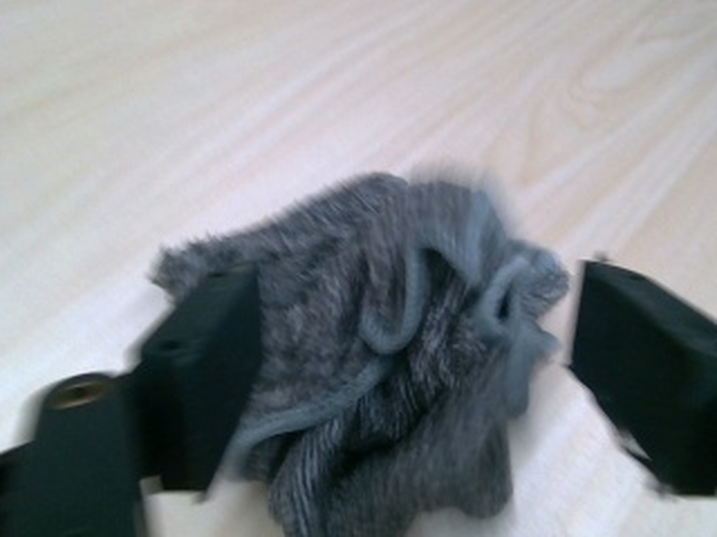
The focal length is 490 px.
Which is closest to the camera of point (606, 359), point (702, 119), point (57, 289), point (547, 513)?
point (606, 359)

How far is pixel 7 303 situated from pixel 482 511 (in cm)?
17.5

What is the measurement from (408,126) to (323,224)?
0.277ft

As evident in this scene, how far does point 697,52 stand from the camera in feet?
1.00

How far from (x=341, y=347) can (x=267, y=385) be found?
24 mm

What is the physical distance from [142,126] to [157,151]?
0.02 meters

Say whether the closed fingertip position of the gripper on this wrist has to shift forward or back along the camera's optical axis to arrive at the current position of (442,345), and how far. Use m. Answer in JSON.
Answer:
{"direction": "forward", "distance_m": 0.025}

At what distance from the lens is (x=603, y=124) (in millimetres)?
259

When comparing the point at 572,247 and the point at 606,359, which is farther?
the point at 572,247

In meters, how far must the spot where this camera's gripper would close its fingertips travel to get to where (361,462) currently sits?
0.05

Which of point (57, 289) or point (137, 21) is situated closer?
point (57, 289)

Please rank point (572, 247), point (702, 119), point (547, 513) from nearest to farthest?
point (547, 513), point (572, 247), point (702, 119)

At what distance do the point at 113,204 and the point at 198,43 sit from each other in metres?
0.11

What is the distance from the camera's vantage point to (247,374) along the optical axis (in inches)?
3.57

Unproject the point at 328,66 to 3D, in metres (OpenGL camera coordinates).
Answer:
(-0.016, 0.107, -0.258)

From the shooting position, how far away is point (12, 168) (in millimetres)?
205

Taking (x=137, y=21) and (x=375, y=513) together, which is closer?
(x=375, y=513)

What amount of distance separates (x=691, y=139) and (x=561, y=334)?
0.522ft

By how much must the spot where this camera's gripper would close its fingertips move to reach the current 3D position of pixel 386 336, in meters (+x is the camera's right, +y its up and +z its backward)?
(-0.006, -0.012, -0.028)

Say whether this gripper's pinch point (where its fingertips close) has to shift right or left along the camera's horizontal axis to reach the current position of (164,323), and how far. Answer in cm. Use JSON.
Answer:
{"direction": "left", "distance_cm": 4.4}

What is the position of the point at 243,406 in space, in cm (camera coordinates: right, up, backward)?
(-2.1, -2.5, -8.8)

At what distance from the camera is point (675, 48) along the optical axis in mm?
304

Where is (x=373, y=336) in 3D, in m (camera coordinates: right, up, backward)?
(0.004, -0.020, -0.143)

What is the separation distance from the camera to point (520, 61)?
279mm

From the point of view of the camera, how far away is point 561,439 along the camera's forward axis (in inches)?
6.70

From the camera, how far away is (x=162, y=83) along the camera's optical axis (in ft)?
0.78

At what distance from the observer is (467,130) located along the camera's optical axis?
24.5 centimetres
